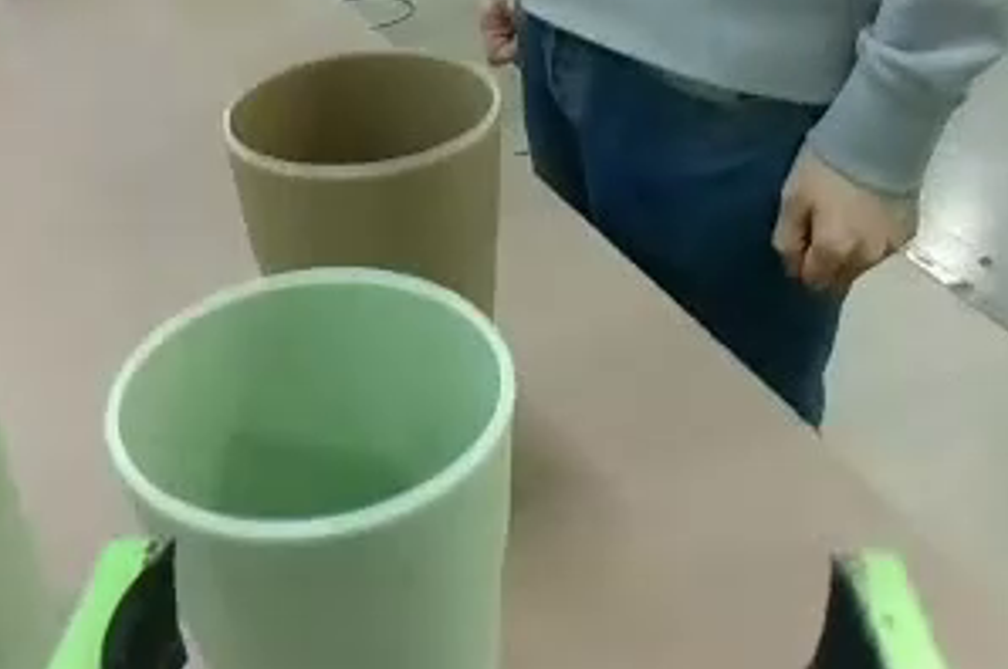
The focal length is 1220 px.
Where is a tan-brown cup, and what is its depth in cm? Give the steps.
Pixel: (333, 180)
Endpoints: (238, 180), (498, 180)
Span in the image = 498 - 238 = 260 px
True span ≈ 7.8 cm
Distance from the camera = focal length * true span / span in the image = 1220 * 7.8 / 260 = 36.6 cm
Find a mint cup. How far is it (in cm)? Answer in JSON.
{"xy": [309, 427], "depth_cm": 30.7}
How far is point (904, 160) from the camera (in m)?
0.698
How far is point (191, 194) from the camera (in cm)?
66.1
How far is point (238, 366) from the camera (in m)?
0.292
